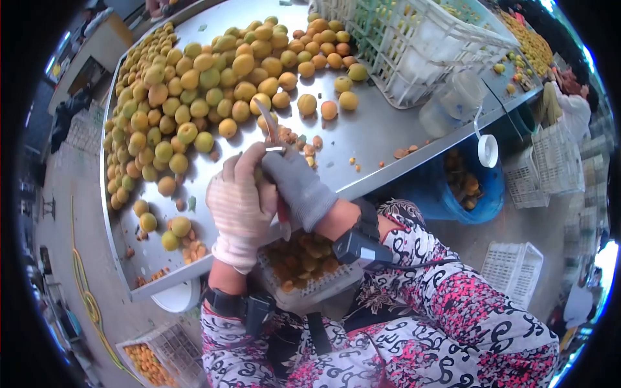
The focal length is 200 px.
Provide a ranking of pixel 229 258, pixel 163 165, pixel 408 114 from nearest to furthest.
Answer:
pixel 229 258 < pixel 163 165 < pixel 408 114

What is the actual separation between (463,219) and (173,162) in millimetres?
710

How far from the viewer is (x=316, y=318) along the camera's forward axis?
1.205 ft

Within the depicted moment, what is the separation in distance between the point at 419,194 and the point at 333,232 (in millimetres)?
424

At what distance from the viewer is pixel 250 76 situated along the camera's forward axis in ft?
1.159

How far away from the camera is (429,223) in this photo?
0.802 meters

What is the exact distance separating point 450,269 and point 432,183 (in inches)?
13.16

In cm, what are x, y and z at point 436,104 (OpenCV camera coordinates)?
(25.2, -19.8, 34.8)

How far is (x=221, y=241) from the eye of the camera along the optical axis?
9.04 inches

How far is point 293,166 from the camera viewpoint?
0.224 m

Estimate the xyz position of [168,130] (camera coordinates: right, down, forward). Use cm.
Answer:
(-33.2, -14.1, 31.7)

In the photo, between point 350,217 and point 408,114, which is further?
point 408,114

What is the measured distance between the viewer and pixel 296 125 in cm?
44.4

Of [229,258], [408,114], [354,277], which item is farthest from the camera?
[354,277]

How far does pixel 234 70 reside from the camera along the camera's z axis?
0.325 metres

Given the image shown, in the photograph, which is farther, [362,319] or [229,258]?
[362,319]

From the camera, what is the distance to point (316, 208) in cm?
22.2

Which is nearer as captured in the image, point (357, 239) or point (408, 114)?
point (357, 239)

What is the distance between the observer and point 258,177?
0.732 ft

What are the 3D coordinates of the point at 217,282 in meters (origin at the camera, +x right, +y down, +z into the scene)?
(-0.138, 0.117, 0.218)

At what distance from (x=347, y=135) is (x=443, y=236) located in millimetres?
736

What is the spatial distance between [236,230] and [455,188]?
2.202ft

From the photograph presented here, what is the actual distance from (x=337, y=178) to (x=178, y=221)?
32.8cm
